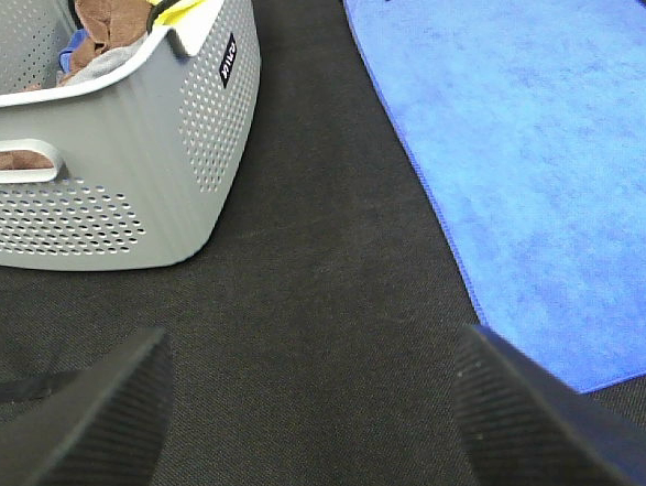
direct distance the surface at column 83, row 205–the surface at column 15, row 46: 27.4 centimeters.
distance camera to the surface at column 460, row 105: 55.2 centimeters.
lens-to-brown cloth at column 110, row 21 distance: 58.5 centimeters.
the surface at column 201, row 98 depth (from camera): 42.5 centimeters.
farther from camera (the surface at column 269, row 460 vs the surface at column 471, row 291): The surface at column 471, row 291.
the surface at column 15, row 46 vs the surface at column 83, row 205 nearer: The surface at column 83, row 205.
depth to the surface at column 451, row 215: 46.7 centimeters.
